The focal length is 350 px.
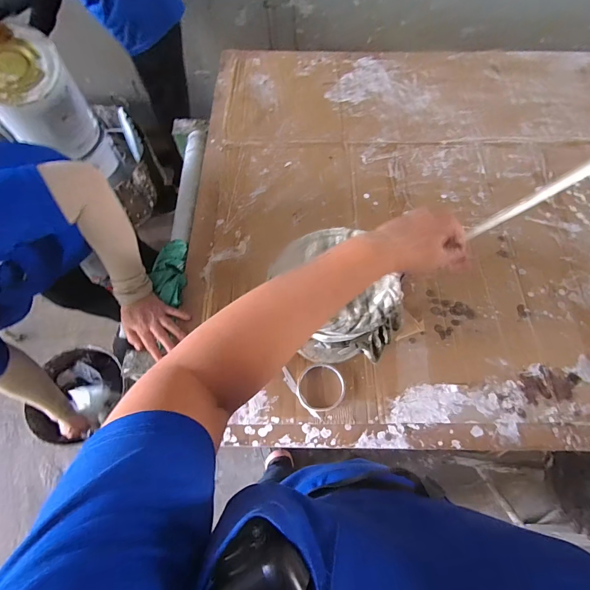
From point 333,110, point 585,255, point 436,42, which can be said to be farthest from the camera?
point 436,42

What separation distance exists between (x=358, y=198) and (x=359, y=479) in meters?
0.598

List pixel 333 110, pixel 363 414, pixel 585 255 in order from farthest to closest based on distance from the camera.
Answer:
pixel 333 110, pixel 585 255, pixel 363 414

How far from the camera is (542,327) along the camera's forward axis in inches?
25.91

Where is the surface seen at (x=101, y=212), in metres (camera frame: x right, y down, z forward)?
(-0.327, -0.139, 0.587)

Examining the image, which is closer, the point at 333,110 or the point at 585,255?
the point at 585,255

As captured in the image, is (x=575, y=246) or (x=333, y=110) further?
(x=333, y=110)

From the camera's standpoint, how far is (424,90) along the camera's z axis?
94.1 cm

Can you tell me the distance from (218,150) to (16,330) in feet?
4.001

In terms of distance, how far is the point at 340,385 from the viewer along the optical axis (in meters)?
0.614

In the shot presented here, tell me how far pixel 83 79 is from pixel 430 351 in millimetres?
1801

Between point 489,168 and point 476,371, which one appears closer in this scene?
point 476,371

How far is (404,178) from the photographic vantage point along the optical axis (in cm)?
81.1

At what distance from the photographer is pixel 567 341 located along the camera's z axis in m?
0.645

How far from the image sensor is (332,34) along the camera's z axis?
1525mm

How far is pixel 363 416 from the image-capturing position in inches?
23.32

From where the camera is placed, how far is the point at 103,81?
61.41 inches

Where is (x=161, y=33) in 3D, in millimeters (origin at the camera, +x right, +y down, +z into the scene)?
(-433, -847, 1129)

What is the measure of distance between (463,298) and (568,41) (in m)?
1.694

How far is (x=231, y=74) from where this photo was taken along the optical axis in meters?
0.956

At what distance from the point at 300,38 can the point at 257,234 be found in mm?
1306

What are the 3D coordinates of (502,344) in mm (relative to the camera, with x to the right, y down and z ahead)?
(387, 92, 644)

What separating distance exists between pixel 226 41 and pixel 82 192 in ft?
4.304
